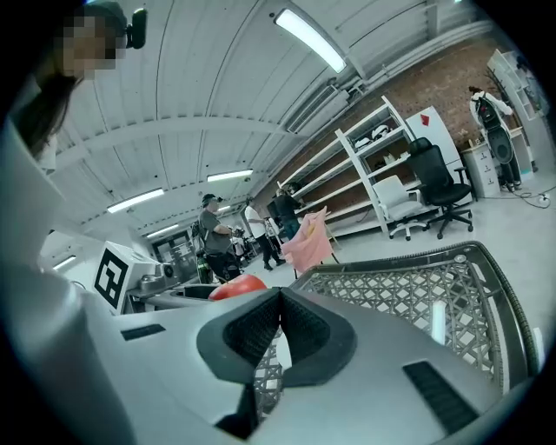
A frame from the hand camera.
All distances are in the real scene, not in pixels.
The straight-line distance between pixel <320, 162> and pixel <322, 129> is 2.6 feet.
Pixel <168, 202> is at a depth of 10.4 feet.
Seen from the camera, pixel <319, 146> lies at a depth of 9.7 feet.
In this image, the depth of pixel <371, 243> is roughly 6.1 feet.
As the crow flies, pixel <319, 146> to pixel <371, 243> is 8.3 feet.
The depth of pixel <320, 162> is 9.5 feet.
